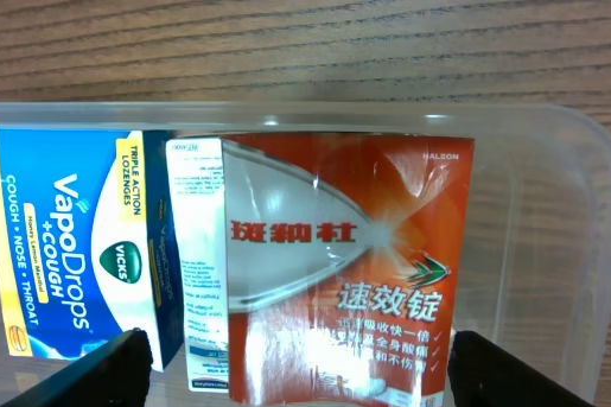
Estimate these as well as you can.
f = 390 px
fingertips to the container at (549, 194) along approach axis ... 8.7 cm
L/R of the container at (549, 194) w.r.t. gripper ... right
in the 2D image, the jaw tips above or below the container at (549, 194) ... below
